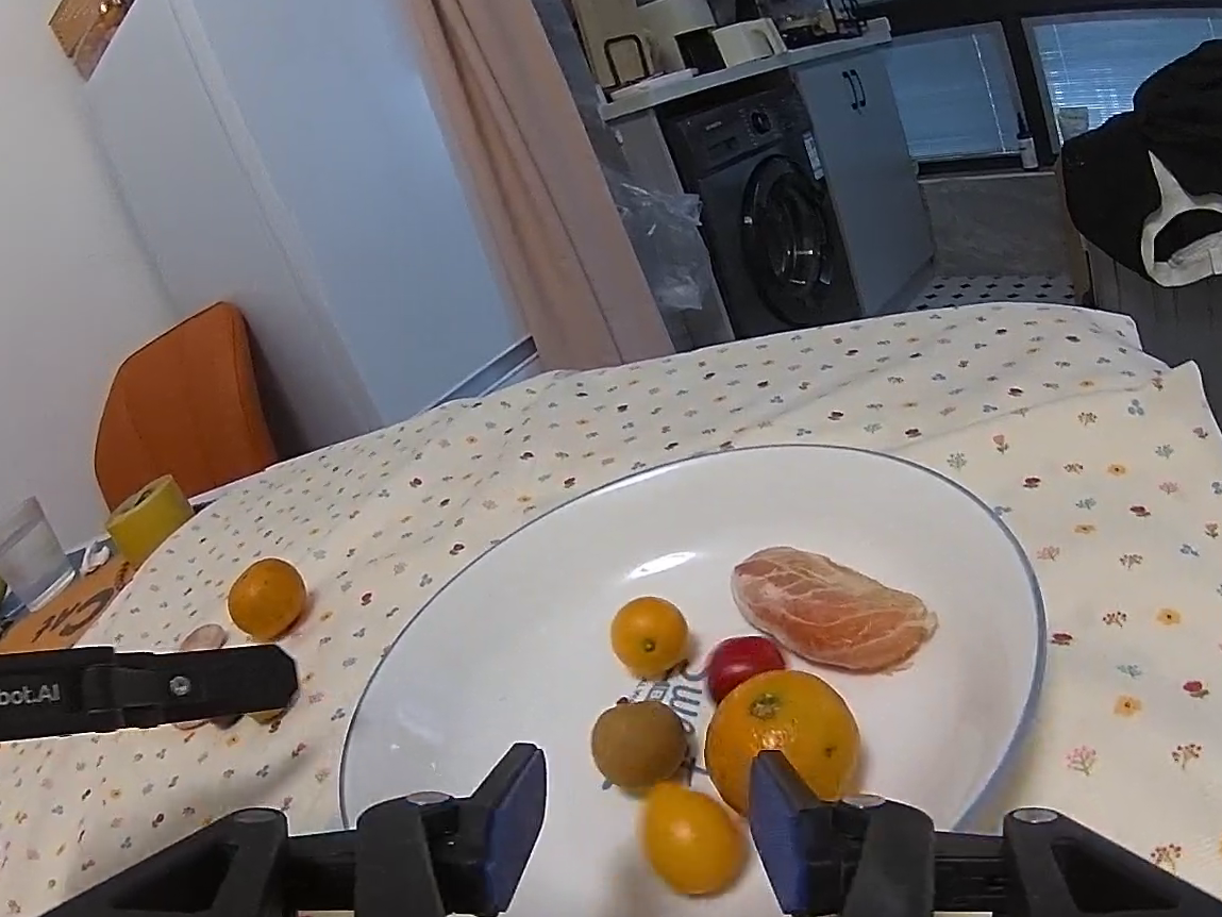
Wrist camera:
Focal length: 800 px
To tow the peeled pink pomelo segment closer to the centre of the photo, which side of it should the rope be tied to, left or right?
Left

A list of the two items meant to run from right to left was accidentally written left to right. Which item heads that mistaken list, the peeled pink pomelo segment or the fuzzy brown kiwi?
The fuzzy brown kiwi

